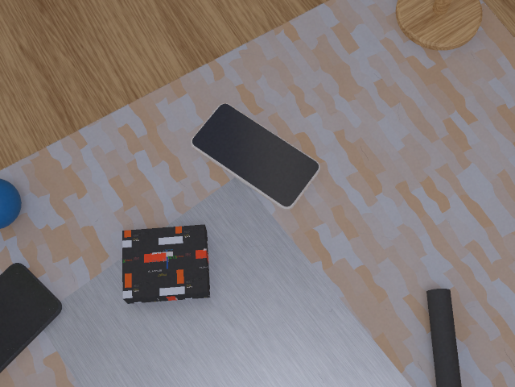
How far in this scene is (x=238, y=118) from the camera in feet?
2.613

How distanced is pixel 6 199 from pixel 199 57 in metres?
0.957

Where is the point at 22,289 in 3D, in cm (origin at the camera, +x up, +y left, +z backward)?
(-10.2, 25.3, -72.9)

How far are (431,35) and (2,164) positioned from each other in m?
1.059

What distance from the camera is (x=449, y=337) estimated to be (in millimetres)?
689

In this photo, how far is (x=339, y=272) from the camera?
0.739 metres

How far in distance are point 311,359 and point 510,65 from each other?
0.430 m

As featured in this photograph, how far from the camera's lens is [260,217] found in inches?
30.00

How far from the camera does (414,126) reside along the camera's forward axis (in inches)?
31.43

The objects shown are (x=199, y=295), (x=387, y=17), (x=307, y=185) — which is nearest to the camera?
(x=199, y=295)

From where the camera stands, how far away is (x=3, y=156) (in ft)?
5.027

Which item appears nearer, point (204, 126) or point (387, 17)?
point (204, 126)

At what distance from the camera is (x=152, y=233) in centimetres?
72.8

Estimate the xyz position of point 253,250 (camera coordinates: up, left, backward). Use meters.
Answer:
(-0.063, 0.004, -0.749)

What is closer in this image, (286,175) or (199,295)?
(199,295)

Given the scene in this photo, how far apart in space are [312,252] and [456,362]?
18.6 cm

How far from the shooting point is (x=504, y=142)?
31.10 inches
